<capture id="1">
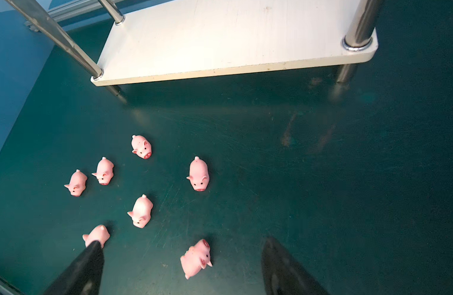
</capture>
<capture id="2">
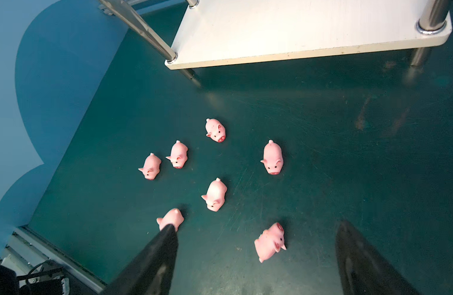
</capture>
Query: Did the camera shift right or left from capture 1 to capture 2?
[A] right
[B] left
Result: [B]
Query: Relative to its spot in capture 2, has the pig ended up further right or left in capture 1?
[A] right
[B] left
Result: [B]
